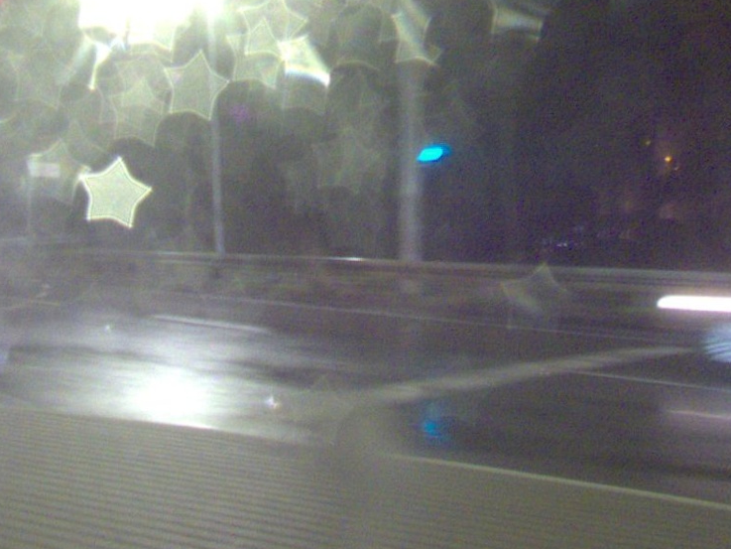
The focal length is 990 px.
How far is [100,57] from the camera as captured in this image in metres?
39.1

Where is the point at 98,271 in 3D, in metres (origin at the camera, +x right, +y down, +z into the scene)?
(-7.07, -0.04, 25.58)

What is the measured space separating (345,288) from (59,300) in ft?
18.2

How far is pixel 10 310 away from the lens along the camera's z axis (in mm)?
16282

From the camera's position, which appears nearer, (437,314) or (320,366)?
(320,366)

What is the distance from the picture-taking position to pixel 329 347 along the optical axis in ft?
37.2

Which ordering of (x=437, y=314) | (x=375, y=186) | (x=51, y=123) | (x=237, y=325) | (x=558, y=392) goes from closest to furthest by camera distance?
(x=558, y=392) < (x=237, y=325) < (x=437, y=314) < (x=375, y=186) < (x=51, y=123)

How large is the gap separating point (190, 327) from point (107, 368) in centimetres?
408

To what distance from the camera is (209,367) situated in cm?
959

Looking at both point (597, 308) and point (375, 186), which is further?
point (375, 186)

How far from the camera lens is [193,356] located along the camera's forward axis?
10.5 meters

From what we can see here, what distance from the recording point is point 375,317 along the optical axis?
16.9m

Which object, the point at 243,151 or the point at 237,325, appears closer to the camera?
the point at 237,325

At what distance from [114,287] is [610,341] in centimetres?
1321

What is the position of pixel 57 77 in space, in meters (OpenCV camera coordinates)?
(-12.06, -7.49, 37.26)

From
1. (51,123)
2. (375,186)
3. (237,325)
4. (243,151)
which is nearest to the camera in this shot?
(237,325)

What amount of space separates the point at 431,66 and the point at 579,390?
9.29m

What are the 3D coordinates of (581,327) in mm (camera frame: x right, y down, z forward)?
(2805, 665, 13970)

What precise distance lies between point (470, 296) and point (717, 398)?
7.56 meters

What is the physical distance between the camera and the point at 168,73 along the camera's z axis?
98.8 ft

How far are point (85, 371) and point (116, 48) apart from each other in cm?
3152

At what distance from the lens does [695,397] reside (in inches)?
331

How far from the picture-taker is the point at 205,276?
79.0 ft
